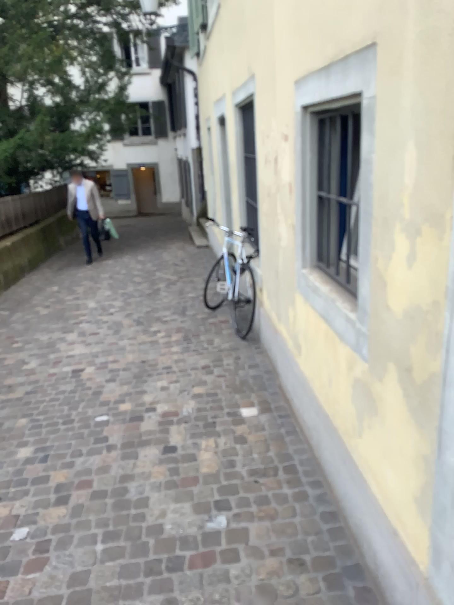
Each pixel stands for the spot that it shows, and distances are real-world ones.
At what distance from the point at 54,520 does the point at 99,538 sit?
0.29m

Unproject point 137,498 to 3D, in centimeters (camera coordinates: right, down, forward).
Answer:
(-43, 97, 236)

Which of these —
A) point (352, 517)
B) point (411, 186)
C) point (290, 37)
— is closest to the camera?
point (411, 186)

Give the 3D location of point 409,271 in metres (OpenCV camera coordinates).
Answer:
(0.50, -0.07, 1.34)

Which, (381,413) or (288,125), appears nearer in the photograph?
(381,413)

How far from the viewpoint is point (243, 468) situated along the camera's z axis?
2539 millimetres

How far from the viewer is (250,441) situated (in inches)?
109

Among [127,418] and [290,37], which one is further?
[127,418]

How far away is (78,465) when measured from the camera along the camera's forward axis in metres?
2.68

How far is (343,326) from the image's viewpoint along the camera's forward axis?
2010 millimetres

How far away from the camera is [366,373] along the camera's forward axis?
1.74 metres

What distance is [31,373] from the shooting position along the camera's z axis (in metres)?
4.12

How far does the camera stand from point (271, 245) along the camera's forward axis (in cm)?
375

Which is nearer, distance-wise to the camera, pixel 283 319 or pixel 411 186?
pixel 411 186

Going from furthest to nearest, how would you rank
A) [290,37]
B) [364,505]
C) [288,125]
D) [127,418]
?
1. [127,418]
2. [288,125]
3. [290,37]
4. [364,505]

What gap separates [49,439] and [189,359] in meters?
1.36

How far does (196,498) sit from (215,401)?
1.00 m

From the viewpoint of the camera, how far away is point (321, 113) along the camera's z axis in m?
2.20

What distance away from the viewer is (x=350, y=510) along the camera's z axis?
79.9 inches

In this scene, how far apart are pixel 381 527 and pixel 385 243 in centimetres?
95

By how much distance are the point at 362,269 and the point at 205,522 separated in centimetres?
131

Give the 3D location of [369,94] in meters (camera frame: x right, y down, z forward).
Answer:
(0.45, -0.64, 1.56)

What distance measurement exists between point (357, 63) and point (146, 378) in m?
2.75
